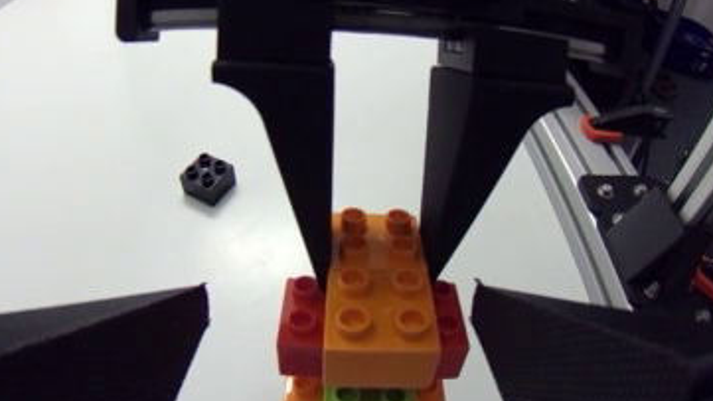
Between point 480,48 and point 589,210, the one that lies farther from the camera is point 589,210.
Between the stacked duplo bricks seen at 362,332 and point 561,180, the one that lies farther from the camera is point 561,180.
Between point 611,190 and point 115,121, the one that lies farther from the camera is point 115,121.
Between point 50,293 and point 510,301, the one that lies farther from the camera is point 50,293.
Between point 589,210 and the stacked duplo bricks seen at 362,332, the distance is 25.8 centimeters.
